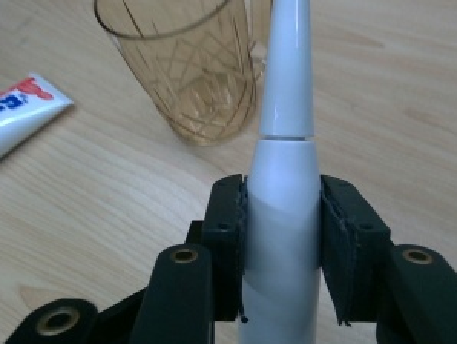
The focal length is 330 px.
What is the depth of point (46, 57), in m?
0.313
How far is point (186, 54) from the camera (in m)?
0.164
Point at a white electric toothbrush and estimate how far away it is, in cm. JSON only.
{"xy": [281, 243], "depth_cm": 9.0}
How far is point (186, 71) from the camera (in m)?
0.174
